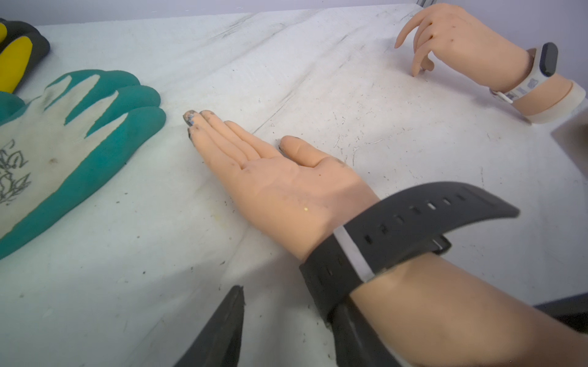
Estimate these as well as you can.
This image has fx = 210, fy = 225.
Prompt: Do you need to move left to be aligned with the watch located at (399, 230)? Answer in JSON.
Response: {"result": false}

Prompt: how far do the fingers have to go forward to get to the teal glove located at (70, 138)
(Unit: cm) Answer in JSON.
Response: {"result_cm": 8.3}

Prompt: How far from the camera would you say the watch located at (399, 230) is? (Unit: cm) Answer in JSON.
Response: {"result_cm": 8.2}

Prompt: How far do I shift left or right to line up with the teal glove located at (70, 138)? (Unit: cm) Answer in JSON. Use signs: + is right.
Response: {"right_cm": -15.7}

